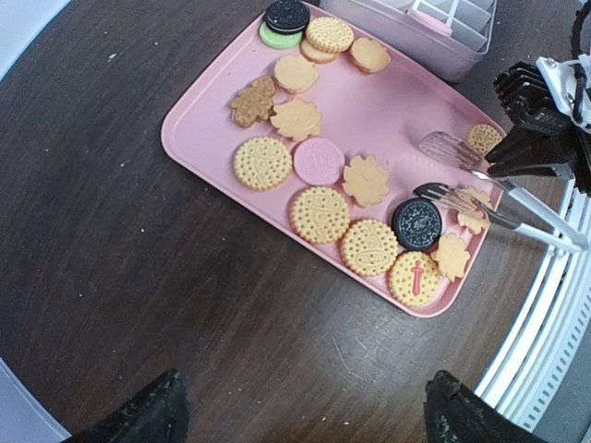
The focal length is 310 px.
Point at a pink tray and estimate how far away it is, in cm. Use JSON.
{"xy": [379, 114], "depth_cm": 27.5}
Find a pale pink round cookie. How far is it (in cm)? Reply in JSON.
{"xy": [319, 161], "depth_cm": 25.9}
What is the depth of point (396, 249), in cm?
25.1
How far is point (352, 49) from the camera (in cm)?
26.5
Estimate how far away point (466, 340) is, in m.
0.261
